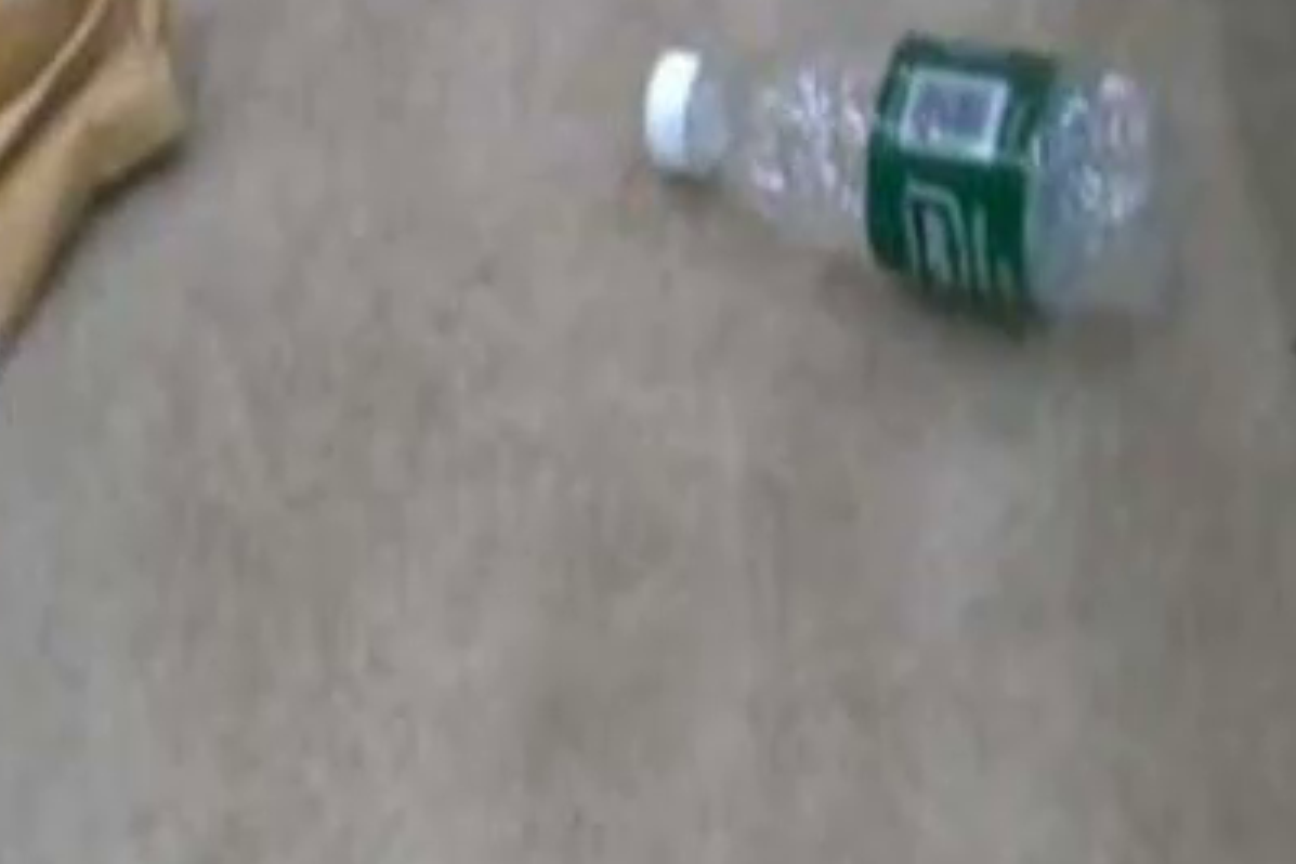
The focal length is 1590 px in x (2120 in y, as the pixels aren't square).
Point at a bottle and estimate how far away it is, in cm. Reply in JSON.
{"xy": [995, 173], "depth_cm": 47.9}
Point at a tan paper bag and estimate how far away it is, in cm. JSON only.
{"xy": [21, 99], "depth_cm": 61.0}
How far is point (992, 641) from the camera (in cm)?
46.7
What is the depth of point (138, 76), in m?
0.630
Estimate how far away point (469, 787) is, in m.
0.473
